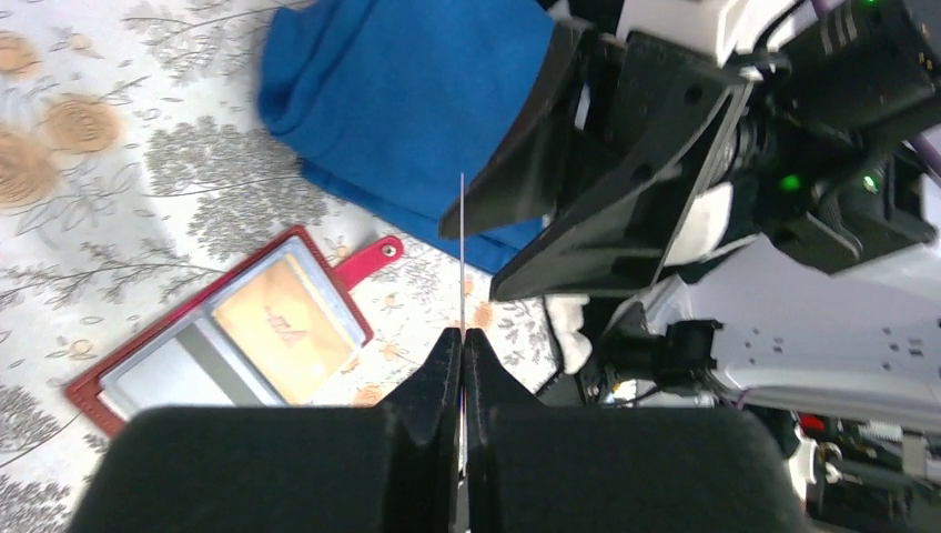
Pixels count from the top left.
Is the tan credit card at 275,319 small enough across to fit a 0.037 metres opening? No
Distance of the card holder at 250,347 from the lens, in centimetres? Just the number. 29.3
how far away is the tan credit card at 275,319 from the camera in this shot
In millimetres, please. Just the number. 305
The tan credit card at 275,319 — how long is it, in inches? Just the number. 3.3
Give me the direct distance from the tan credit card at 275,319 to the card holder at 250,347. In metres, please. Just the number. 0.023
